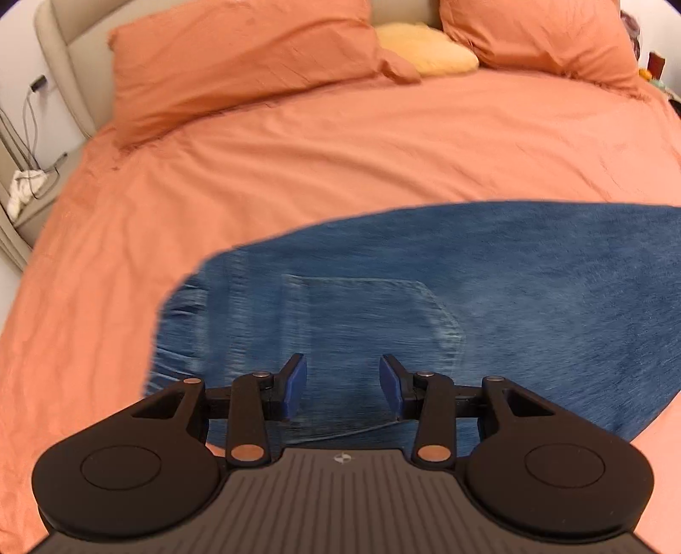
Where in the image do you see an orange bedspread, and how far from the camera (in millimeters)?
(298,162), 416 millimeters

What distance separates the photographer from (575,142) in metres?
0.368

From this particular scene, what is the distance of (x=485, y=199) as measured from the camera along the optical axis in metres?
0.325

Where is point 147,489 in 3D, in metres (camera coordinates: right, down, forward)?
(-0.037, 0.039, 0.043)

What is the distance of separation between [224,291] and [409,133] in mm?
341

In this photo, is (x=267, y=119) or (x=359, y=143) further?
(x=267, y=119)

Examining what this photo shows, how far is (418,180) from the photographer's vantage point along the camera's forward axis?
35.8 centimetres

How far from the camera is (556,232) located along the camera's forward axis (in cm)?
28.5

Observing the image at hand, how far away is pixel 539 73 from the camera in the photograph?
0.521 m

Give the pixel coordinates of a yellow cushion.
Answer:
(426, 47)

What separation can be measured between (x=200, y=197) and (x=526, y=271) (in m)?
0.424

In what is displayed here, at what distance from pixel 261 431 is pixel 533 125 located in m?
0.551

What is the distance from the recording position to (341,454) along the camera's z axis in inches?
2.44

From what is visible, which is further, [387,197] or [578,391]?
[387,197]

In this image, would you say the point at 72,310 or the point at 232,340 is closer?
the point at 232,340

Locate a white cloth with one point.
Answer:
(21, 188)

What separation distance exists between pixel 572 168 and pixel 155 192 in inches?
25.41

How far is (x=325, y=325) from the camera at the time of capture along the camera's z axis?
230 millimetres

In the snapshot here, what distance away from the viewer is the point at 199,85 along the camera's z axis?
508mm

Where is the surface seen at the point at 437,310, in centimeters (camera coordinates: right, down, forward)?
(8.0, 2.1, 25.4)
